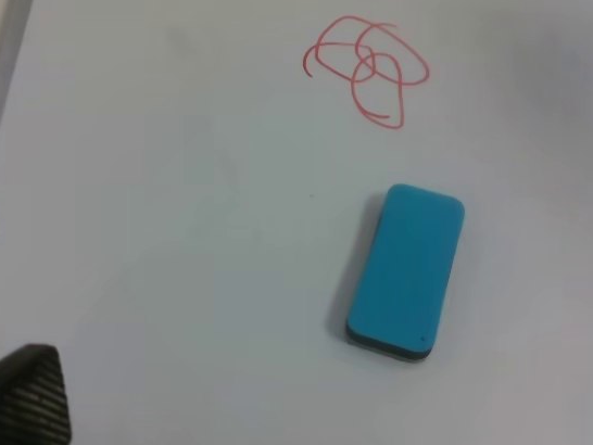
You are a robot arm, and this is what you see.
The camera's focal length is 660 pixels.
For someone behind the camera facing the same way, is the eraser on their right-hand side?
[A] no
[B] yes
B
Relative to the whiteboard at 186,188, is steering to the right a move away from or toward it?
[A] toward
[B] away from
B
